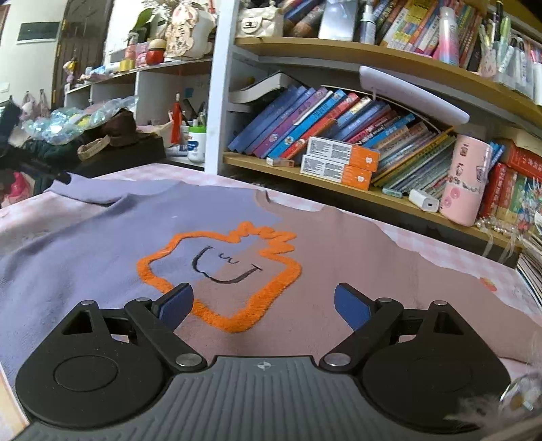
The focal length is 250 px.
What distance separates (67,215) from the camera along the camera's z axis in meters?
0.307

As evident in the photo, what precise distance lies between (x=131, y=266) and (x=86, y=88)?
1.217 metres

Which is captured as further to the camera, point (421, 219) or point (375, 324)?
point (421, 219)

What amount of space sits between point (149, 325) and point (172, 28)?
74.3 centimetres

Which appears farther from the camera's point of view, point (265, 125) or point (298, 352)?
point (265, 125)

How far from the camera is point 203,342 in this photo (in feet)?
0.524

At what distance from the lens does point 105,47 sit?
40.39 inches

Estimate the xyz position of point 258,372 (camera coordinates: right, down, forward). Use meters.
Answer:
(-0.001, 0.033, 0.051)

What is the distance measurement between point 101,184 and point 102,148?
0.543ft

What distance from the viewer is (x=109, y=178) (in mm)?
493

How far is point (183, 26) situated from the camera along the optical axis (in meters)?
0.471

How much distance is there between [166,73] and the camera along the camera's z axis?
30.35 inches

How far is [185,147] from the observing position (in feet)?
2.424

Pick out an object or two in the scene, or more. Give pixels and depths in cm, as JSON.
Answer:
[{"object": "sweater", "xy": [112, 244], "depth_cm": 24.9}, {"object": "bookshelf", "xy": [390, 58], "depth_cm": 35.6}, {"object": "pink cup", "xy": [466, 183], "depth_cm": 34.0}]

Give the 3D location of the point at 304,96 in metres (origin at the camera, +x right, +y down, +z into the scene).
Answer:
(0.092, -0.292, 0.513)

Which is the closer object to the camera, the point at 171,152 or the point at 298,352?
the point at 298,352

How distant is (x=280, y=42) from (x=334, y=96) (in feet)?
0.543

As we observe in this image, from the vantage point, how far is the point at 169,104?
0.845 metres
